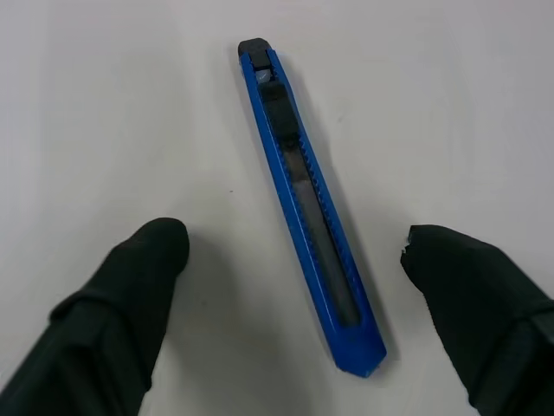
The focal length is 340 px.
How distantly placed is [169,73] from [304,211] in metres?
0.083

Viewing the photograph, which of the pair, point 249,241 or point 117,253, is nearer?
point 117,253

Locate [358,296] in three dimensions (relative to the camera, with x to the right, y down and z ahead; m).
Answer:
(0.024, 0.025, 0.097)

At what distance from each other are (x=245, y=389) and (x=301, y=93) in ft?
0.342

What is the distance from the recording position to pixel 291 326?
98 mm

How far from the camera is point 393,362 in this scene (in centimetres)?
9.5

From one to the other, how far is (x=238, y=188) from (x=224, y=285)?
0.033m

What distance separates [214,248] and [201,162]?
3.2 centimetres

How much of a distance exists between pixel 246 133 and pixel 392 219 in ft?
0.196

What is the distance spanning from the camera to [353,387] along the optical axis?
93 mm

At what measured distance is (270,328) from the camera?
9.8 cm

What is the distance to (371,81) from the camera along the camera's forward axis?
0.442ft

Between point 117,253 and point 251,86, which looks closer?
point 117,253

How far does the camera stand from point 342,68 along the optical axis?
0.452 feet

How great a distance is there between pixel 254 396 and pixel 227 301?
0.088ft

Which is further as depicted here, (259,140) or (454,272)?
(259,140)

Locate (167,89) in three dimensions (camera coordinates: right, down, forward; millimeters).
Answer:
(-42, -47, 134)

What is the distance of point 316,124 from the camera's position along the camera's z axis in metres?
0.127

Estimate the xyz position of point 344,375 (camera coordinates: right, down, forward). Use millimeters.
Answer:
(19, 46, 94)

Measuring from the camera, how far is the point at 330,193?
115 mm

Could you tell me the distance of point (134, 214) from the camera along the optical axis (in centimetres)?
11.3
